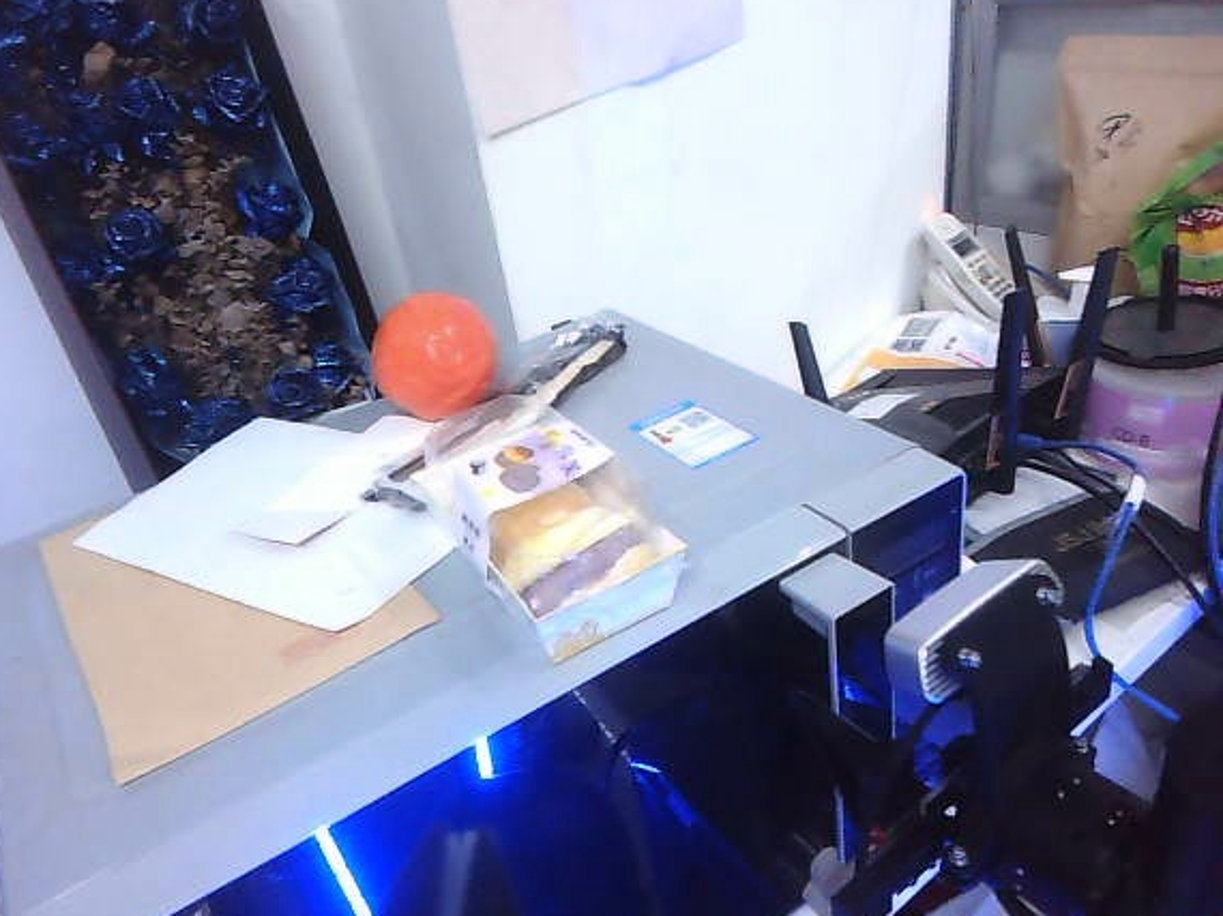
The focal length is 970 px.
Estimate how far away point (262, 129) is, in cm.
75.2
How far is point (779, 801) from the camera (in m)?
0.499
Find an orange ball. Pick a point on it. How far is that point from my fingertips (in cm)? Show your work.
Where the fingertips would meet: pixel (459, 842), depth ≈ 9.5 cm
Orange ball: pixel (434, 352), depth ≈ 57.0 cm
Forward = object depth − fingertip depth = 57.0 − 9.5 = 47.5 cm
Right of the fingertips ≈ -6.1 cm
Down from the fingertips ≈ -9.6 cm
Total distance = √(forward² + right² + down²) = √(47.5² + (-6.1)² + (-9.6)²) = 48.8 cm
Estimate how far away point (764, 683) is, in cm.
45.8
